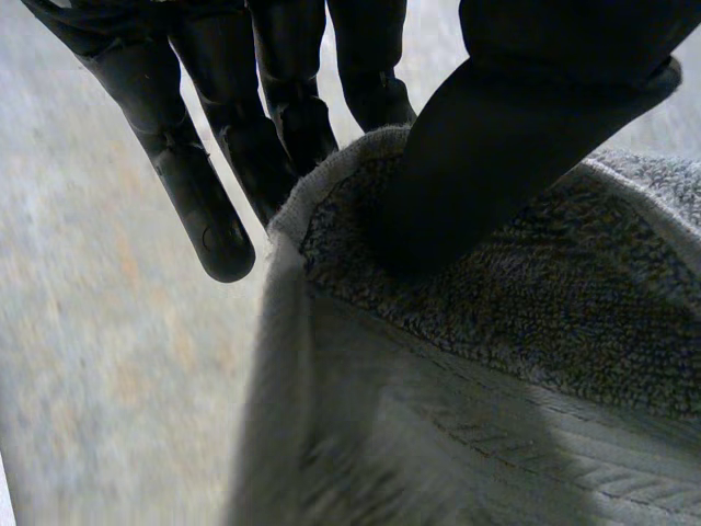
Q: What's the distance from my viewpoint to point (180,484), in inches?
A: 24.3
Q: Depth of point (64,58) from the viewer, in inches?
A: 28.6
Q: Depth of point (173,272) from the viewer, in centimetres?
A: 68.2
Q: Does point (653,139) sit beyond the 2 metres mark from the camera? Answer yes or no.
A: no
